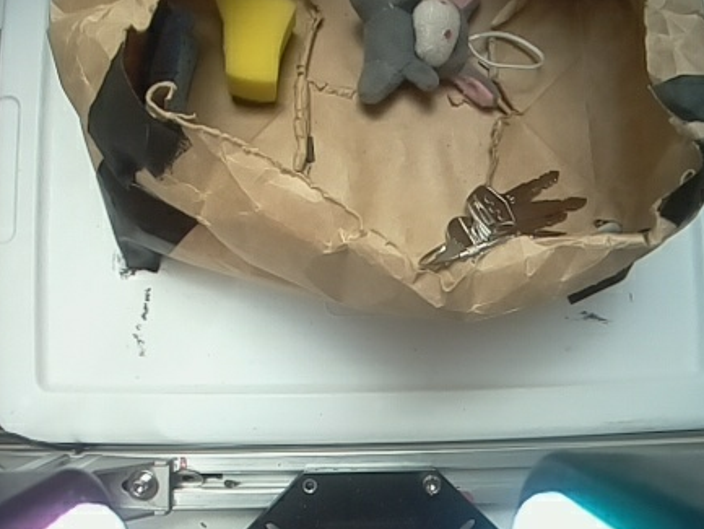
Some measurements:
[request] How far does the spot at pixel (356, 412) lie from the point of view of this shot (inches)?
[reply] 10.9
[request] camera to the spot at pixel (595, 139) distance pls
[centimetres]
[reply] 30.1
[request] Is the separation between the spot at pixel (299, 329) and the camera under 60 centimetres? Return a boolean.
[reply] true
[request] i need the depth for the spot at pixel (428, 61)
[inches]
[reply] 11.0
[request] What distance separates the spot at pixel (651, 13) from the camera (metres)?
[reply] 0.203
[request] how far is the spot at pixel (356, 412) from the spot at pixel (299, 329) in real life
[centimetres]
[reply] 5.3
